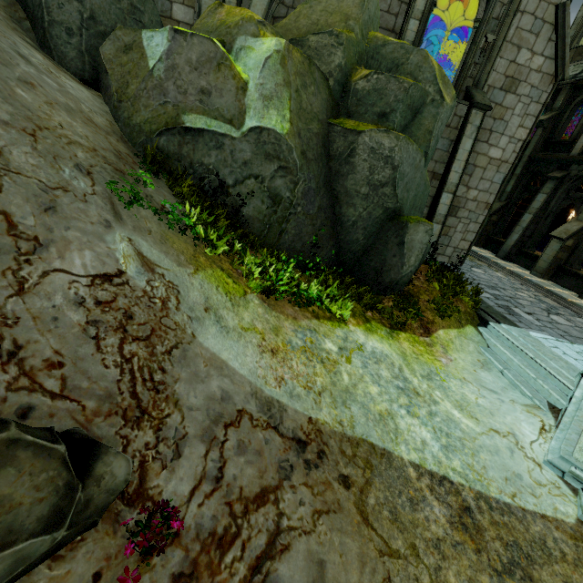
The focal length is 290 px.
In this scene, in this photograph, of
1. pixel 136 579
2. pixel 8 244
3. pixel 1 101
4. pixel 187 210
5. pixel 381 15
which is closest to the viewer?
pixel 136 579

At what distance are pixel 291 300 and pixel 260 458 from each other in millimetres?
3109

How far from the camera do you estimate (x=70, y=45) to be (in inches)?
253

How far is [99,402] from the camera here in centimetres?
286

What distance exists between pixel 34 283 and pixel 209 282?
2.17 metres

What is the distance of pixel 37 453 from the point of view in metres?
2.06

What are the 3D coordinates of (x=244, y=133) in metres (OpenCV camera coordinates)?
(-1.00, -3.35, 6.18)

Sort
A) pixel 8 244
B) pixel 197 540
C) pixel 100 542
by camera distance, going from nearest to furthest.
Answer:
pixel 100 542 < pixel 197 540 < pixel 8 244

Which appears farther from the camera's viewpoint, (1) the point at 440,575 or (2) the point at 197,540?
(1) the point at 440,575

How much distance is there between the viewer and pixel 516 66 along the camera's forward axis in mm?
10438

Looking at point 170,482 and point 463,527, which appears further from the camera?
point 463,527

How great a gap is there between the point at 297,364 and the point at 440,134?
27.7 feet

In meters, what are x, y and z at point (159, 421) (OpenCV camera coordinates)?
(-1.38, 1.36, 3.06)

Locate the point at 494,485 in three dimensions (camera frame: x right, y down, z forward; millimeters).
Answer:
(3181, 3038, 4574)

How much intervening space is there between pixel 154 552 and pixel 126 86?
753cm

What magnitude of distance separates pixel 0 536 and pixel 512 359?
8990 millimetres

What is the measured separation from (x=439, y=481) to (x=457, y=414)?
1.68 m

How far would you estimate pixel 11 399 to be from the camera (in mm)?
2520

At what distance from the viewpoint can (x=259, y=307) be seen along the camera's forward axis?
202 inches

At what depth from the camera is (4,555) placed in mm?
1791

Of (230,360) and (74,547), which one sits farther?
(230,360)

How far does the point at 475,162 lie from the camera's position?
1181 centimetres

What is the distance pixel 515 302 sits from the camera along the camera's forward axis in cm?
1044
